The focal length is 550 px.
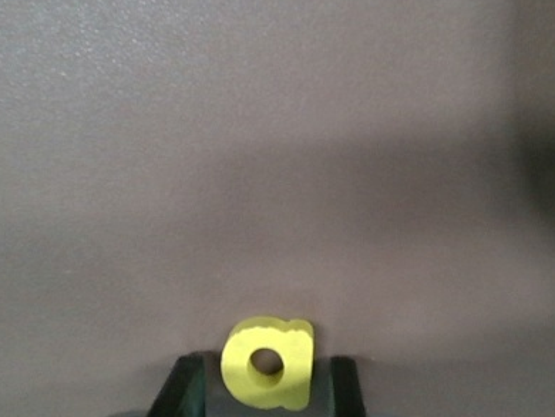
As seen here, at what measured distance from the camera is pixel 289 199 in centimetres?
14.9

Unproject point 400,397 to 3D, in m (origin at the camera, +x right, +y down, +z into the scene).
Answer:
(0.036, 0.054, 0.158)

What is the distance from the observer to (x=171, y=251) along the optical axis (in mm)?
156

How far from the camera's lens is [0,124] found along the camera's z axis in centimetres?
15.4

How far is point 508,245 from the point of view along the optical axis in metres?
0.145

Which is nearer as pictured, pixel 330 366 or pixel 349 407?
pixel 349 407

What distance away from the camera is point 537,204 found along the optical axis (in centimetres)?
14.1

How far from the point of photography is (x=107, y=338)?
164 mm

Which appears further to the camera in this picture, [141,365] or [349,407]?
[141,365]

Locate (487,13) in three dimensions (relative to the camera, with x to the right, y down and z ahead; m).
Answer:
(0.052, -0.049, 0.133)

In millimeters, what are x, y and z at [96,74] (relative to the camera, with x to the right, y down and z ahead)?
(-48, -36, 148)

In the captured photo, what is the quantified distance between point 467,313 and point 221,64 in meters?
0.095

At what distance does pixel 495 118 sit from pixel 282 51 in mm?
58

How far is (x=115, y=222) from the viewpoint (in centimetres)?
15.6

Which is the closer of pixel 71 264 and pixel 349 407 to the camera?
pixel 349 407

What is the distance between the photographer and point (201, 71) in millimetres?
145

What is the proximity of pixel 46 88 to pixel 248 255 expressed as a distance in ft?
0.232

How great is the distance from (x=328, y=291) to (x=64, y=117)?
8.6cm

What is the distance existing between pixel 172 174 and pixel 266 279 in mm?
39

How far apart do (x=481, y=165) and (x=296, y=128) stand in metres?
0.049

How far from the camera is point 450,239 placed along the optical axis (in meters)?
0.146
